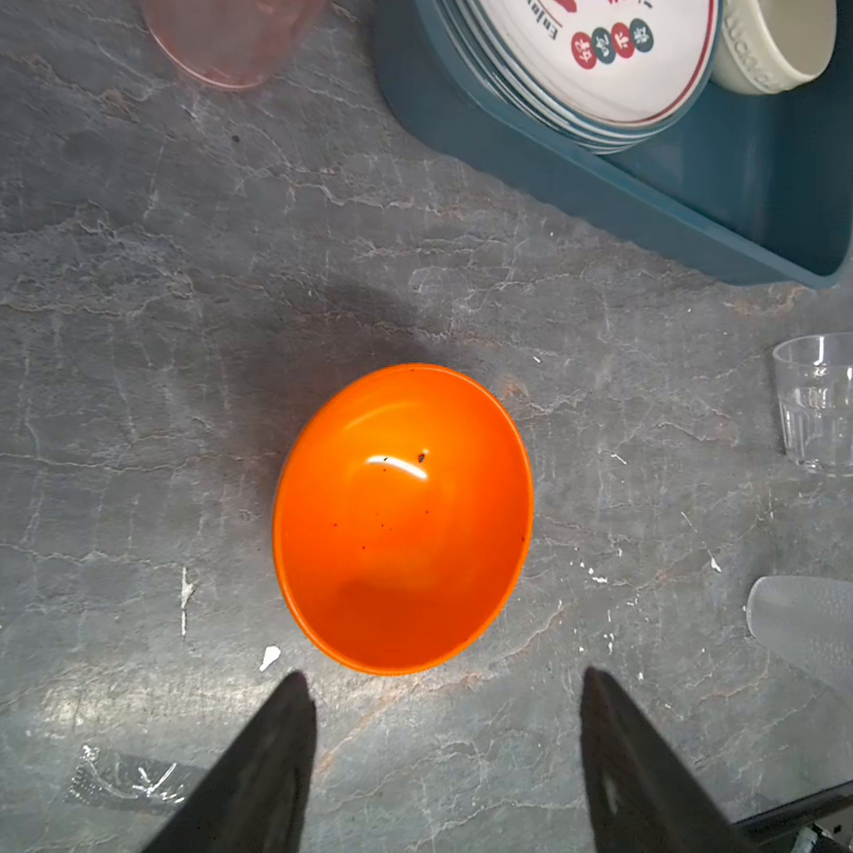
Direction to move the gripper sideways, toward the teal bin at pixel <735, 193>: right.
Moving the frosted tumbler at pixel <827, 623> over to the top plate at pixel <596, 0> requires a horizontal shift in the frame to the left.
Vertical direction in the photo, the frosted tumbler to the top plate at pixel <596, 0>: up.
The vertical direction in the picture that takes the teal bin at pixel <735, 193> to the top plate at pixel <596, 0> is up.
